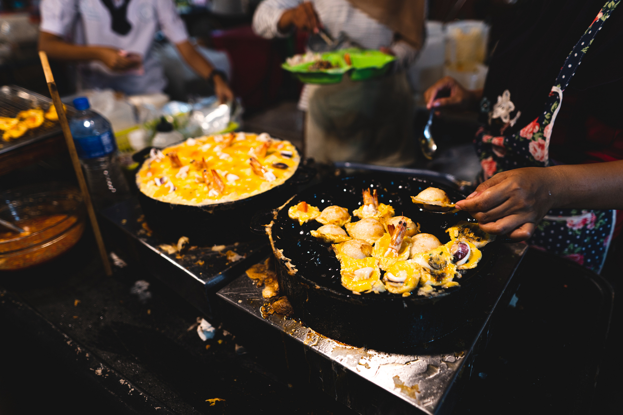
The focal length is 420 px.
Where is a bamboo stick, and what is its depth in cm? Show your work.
Position in the image: (75, 159)
Opposite edges: (41, 50), (110, 274)
Span in pixels = sqrt((110 - 41)^2 + (274 - 50)^2) = 234 px
True span: about 38.6 cm
Depth = focal length * true span / span in pixels = 420 * 38.6 / 234 = 69.3 cm
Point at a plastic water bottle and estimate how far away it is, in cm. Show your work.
Position in the image: (98, 155)
Opposite edges: (80, 96), (113, 203)
Span in pixels = sqrt((113 - 80)^2 + (203 - 96)^2) = 112 px
True span: about 24.2 cm
Depth = focal length * true span / span in pixels = 420 * 24.2 / 112 = 90.8 cm
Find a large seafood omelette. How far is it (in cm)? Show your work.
Position in the image: (217, 169)
Opposite edges: (136, 180), (299, 157)
Span in pixels = sqrt((299 - 136)^2 + (180 - 157)^2) = 165 px
True span: about 30.5 cm
Depth = focal length * true span / span in pixels = 420 * 30.5 / 165 = 77.6 cm
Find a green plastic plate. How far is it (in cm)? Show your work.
Position in the image: (355, 69)
Opposite edges: (284, 68), (395, 60)
Span in pixels = sqrt((395 - 284)^2 + (68 - 60)^2) = 111 px
True span: about 27.8 cm
Depth = focal length * true span / span in pixels = 420 * 27.8 / 111 = 105.2 cm
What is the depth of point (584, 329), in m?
0.639
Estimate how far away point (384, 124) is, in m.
1.409
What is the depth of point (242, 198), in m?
0.680
